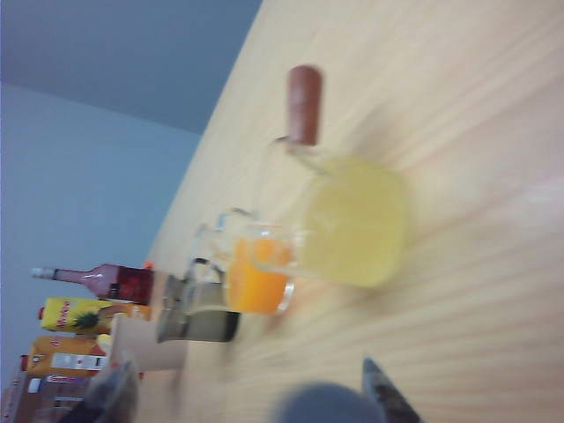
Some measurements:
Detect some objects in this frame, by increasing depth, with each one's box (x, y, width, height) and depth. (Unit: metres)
- glass mug with orange liquid: [246, 66, 163, 221], 0.160 m
- glass mug with orange liquid: [182, 209, 111, 105], 0.286 m
- yellow pineapple juice carton: [39, 297, 111, 37], 0.933 m

